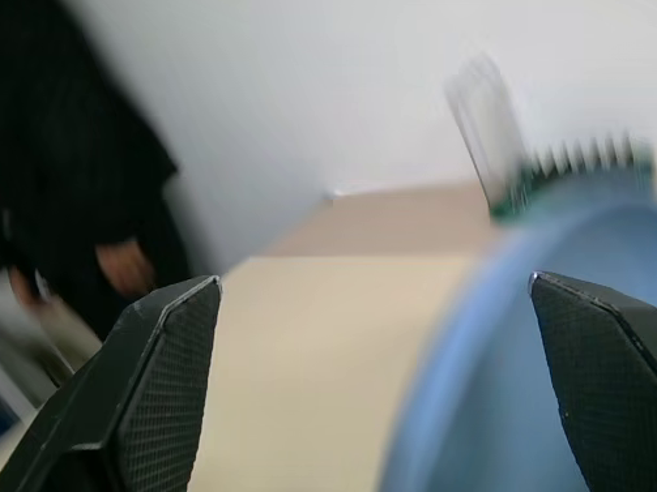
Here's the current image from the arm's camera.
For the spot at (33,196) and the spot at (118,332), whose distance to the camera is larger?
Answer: The spot at (33,196).
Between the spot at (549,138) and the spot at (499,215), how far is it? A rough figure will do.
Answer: Roughly 123 millimetres.
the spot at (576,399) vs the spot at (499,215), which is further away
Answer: The spot at (499,215).
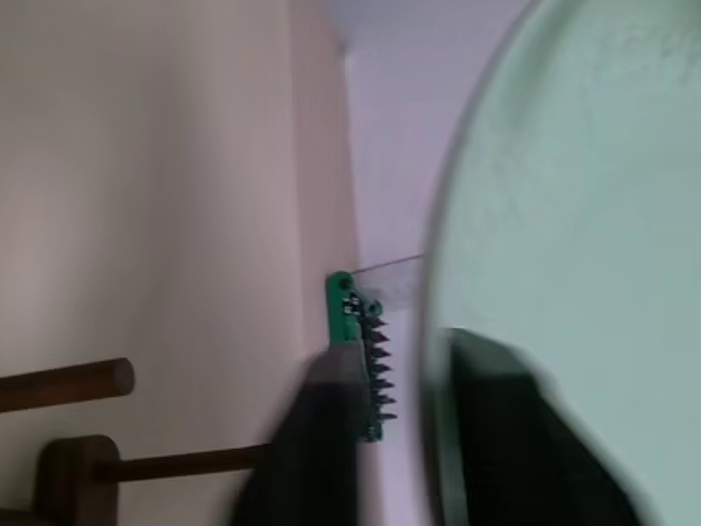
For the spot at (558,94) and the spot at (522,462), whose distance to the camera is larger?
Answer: The spot at (558,94).
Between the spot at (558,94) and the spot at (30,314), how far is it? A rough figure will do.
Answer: Roughly 192 millimetres.
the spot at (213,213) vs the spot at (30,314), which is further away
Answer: The spot at (213,213).
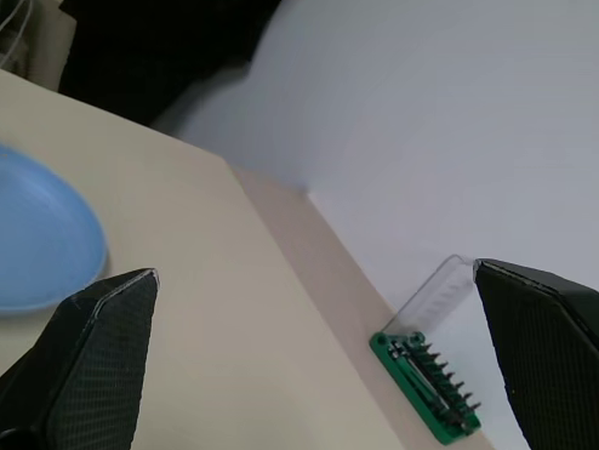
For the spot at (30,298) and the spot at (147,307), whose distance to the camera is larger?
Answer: The spot at (30,298).
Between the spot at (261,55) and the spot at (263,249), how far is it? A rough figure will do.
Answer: Roughly 569 millimetres.
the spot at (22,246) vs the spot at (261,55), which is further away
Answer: The spot at (261,55).
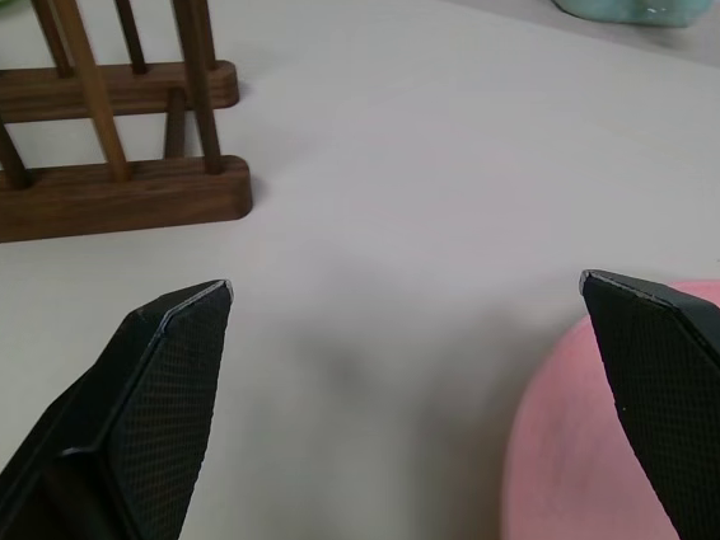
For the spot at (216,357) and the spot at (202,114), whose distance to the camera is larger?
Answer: The spot at (202,114).
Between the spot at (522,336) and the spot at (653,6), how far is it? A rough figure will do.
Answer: Roughly 374 millimetres.
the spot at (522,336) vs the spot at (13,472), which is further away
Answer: The spot at (522,336).
